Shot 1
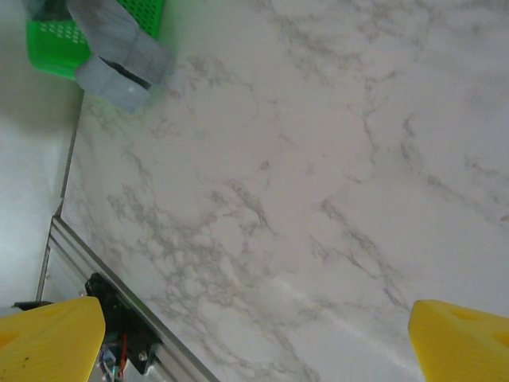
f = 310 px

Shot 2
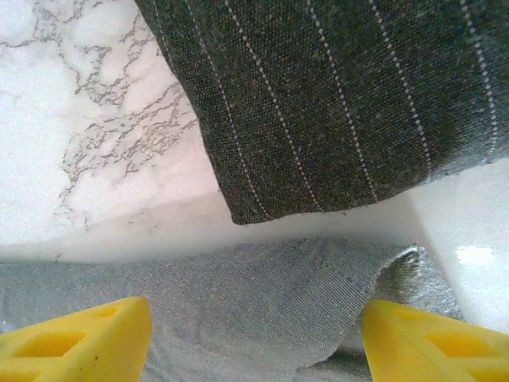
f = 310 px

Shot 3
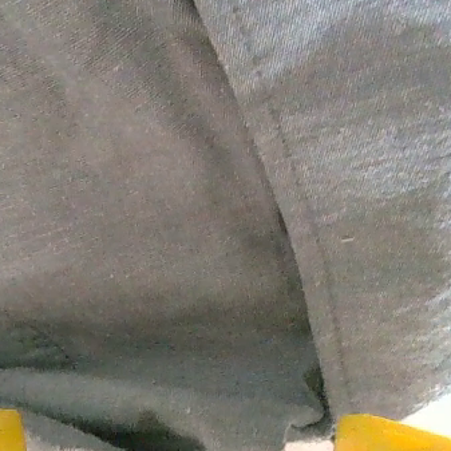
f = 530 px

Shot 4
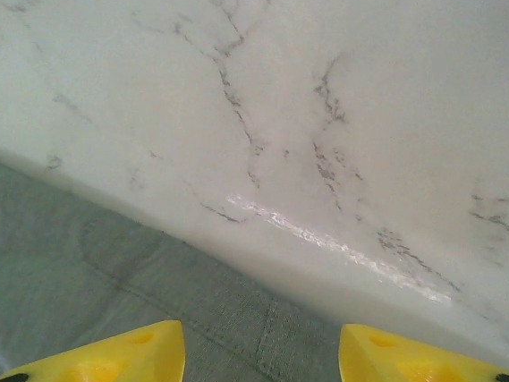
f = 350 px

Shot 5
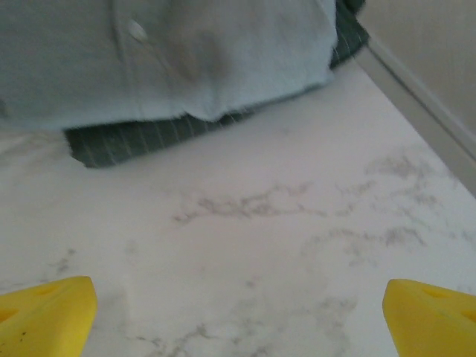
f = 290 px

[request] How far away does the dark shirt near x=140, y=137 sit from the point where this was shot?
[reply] 7.9 inches.
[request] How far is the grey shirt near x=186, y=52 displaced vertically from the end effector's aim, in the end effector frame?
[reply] Up: 2.7 inches.
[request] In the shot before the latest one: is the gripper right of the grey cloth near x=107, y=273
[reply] Yep.
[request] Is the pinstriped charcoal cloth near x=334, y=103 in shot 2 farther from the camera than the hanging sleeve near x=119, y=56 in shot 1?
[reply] Nope.
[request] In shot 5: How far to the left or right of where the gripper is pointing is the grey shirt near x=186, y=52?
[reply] Left: 1.4 inches.
